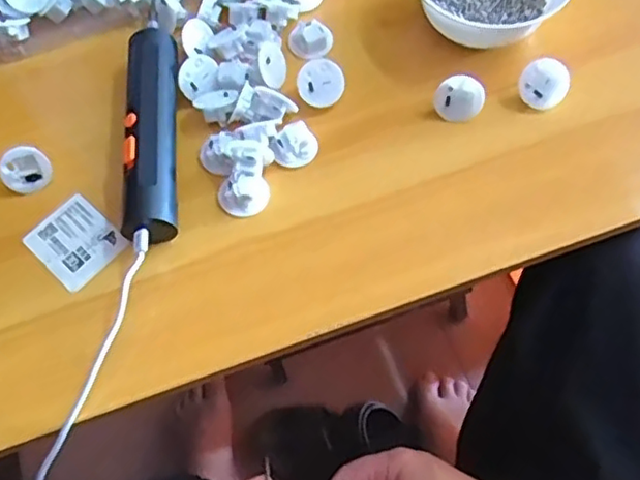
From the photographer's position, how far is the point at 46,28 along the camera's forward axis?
500 mm

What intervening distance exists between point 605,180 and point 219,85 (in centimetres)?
28.2

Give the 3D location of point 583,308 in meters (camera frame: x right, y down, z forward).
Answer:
(0.185, 0.048, 0.461)

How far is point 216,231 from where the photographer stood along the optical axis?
433 mm

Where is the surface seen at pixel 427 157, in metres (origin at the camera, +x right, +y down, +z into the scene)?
(0.074, -0.056, 0.449)

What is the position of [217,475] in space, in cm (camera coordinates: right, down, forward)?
(-12.3, 28.3, 78.2)

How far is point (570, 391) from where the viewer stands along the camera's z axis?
45.0 cm

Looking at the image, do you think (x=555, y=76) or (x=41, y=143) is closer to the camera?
(x=555, y=76)

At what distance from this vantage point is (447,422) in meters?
0.79

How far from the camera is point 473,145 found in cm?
45.2

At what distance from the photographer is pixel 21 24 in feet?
1.60

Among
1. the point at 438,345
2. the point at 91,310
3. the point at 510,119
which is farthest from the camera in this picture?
the point at 438,345

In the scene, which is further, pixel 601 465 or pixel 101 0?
pixel 101 0

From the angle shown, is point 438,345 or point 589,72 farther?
point 438,345

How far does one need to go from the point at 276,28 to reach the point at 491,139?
0.18 m

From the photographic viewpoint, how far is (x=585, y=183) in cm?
45.7

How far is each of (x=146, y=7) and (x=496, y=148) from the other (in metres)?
0.29

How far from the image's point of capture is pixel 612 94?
476 millimetres

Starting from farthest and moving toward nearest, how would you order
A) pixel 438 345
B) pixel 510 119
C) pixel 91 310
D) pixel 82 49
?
pixel 438 345 → pixel 82 49 → pixel 510 119 → pixel 91 310

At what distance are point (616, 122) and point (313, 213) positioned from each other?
0.758 ft

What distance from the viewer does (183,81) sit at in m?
0.46

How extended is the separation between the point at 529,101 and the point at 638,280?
0.14 m

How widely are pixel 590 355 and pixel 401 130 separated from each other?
8.02 inches
